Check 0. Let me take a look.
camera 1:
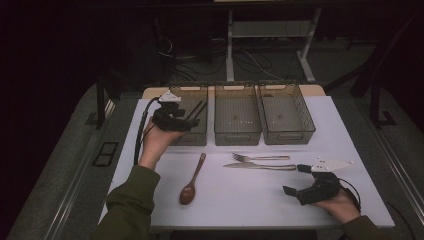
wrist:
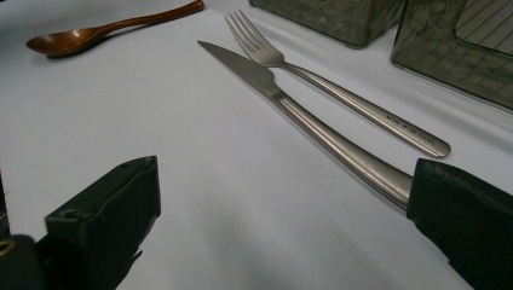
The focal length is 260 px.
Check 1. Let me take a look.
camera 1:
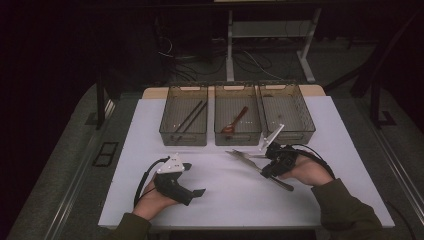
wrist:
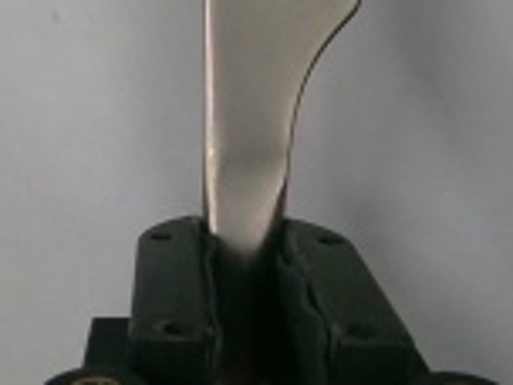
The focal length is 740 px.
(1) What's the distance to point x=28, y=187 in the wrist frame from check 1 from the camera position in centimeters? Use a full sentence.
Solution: Point x=28, y=187 in the wrist frame from check 1 is at a depth of 13.8 cm.
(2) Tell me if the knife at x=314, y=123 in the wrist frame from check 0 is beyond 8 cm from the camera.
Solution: Yep.
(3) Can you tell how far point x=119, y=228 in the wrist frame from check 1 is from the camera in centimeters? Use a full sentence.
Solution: The range from the camera to point x=119, y=228 in the wrist frame from check 1 is 13.7 cm.
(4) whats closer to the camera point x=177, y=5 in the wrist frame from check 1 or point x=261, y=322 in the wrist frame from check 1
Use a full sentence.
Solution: Between point x=177, y=5 in the wrist frame from check 1 and point x=261, y=322 in the wrist frame from check 1, the one that comes first in depth is point x=261, y=322 in the wrist frame from check 1.
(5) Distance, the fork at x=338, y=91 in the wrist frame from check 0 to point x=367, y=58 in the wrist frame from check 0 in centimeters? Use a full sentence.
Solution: Between the fork at x=338, y=91 in the wrist frame from check 0 and point x=367, y=58 in the wrist frame from check 0, the distance is 4.6 cm.
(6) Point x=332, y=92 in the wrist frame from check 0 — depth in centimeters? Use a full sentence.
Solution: Seen from the camera, point x=332, y=92 in the wrist frame from check 0 lies at a depth of 18.2 cm.
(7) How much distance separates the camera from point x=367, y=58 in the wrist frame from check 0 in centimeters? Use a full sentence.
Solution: Relative to the camera, point x=367, y=58 in the wrist frame from check 0 sits at a depth of 20.1 cm.
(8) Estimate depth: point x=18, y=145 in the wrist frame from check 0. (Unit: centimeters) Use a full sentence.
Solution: In camera coordinates, point x=18, y=145 in the wrist frame from check 0 has a depth of 19.9 cm.
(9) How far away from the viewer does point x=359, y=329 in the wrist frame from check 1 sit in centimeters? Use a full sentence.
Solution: The camera depth at point x=359, y=329 in the wrist frame from check 1 is 7.6 cm.
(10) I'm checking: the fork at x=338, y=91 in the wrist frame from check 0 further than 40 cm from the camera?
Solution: Nope.
